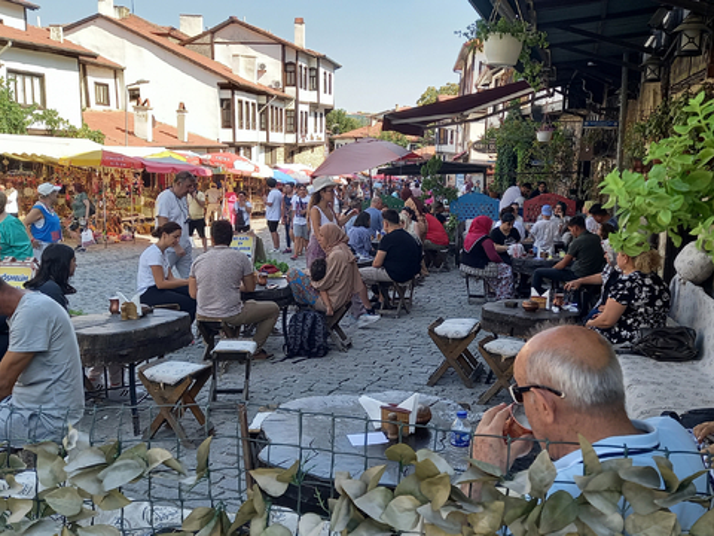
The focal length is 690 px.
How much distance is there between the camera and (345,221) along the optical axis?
13912 mm

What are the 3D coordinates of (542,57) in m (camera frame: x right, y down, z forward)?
(2.93, -3.33, 10.92)

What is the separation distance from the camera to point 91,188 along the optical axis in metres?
21.9

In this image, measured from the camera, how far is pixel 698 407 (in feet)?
15.4

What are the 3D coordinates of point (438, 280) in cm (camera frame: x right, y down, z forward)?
(153, 24, 1302)

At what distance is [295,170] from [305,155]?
20776mm

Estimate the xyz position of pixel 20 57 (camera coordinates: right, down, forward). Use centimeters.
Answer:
(-1193, -745, 2476)

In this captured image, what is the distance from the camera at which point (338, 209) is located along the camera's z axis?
26547mm

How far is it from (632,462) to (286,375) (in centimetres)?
555

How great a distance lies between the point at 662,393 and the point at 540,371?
3.23 metres

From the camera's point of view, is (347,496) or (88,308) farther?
(88,308)

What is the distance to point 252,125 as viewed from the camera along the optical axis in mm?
41865

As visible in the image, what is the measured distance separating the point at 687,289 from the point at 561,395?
513 cm

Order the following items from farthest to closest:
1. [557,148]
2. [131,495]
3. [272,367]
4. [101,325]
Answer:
1. [557,148]
2. [272,367]
3. [101,325]
4. [131,495]

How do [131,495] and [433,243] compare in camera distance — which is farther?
[433,243]

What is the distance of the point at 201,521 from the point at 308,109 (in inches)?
2056

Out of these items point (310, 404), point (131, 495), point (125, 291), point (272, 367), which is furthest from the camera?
point (125, 291)

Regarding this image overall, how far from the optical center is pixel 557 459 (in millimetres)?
2144

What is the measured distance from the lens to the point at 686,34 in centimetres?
702

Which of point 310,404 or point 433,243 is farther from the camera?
point 433,243

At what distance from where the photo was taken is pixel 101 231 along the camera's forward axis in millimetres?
20334

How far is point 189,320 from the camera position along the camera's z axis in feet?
20.6

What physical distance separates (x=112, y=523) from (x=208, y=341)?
16.5 feet
